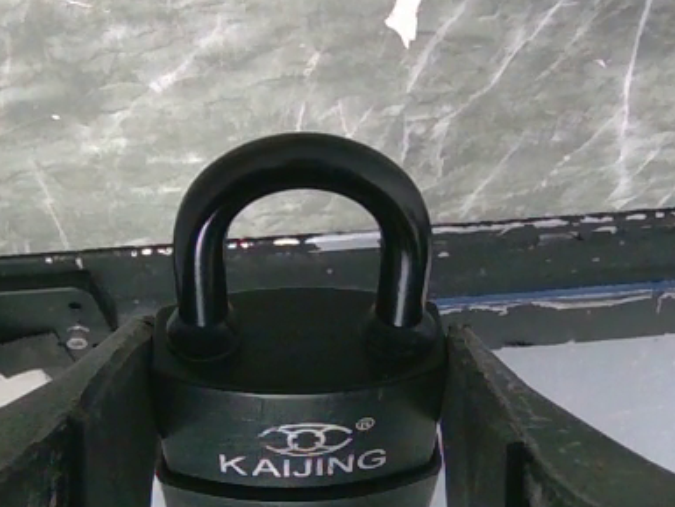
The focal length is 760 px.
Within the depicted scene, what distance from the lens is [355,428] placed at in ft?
0.417

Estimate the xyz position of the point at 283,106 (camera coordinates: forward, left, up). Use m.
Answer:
(0.273, 0.020, 0.053)

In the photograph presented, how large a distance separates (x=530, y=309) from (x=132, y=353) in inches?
12.26

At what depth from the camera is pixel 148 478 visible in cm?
12.4

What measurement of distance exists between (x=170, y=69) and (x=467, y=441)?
185 millimetres

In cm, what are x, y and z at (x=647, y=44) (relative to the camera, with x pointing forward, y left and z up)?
(26.2, -10.8, 7.3)

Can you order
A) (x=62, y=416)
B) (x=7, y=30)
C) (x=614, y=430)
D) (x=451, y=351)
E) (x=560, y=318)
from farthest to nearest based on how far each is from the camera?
(x=614, y=430), (x=560, y=318), (x=7, y=30), (x=451, y=351), (x=62, y=416)

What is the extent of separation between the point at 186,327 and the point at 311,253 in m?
0.224

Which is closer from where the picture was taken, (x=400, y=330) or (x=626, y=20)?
(x=400, y=330)

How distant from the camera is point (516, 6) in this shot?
245mm

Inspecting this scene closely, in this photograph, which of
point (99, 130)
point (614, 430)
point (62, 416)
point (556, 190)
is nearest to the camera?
point (62, 416)

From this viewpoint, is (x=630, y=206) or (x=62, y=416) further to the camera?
(x=630, y=206)

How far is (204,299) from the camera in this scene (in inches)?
4.93

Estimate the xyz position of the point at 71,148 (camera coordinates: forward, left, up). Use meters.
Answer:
(0.284, 0.100, 0.039)

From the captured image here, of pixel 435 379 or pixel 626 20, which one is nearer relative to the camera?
pixel 435 379

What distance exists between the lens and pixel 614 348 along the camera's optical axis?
1.478ft

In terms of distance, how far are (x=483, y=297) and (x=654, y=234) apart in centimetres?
8.8

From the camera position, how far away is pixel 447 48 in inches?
10.13

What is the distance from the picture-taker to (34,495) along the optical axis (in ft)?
0.256

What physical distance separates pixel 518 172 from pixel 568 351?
0.177m

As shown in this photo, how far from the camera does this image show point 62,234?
1.072 ft

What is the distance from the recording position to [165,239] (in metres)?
0.335

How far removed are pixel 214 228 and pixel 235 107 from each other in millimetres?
162
